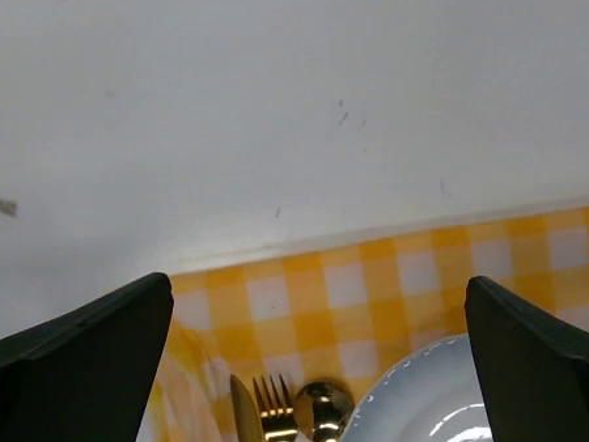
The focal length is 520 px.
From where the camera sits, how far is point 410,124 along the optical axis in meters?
0.35

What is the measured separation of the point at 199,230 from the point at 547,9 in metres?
0.29

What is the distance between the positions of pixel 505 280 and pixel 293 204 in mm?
150

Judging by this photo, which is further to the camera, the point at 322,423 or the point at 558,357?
the point at 322,423

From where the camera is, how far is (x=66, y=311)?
0.37 metres

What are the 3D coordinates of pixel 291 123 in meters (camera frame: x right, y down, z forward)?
(-0.002, -0.069, 0.364)

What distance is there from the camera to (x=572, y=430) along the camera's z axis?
76mm

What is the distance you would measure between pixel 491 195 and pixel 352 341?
137 mm

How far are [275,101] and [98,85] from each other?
13.1 cm

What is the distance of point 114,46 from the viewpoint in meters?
0.39

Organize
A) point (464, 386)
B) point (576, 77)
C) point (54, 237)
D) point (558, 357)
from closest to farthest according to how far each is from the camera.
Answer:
point (558, 357) → point (464, 386) → point (576, 77) → point (54, 237)

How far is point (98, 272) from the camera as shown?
14.67 inches

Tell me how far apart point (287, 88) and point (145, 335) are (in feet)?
0.86

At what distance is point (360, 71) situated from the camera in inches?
14.23

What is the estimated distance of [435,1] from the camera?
35.9cm

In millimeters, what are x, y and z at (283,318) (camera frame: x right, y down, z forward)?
(-7, 62, 329)

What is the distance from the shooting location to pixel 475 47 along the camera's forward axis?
353 mm

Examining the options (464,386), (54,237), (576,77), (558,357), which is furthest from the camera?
(54,237)

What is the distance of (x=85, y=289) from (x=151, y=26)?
0.642ft

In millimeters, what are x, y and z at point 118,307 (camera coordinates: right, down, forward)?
(-40, 20, 121)

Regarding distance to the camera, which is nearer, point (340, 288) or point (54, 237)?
point (340, 288)

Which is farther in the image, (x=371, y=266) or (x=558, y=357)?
(x=371, y=266)

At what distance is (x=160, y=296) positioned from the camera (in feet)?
0.48
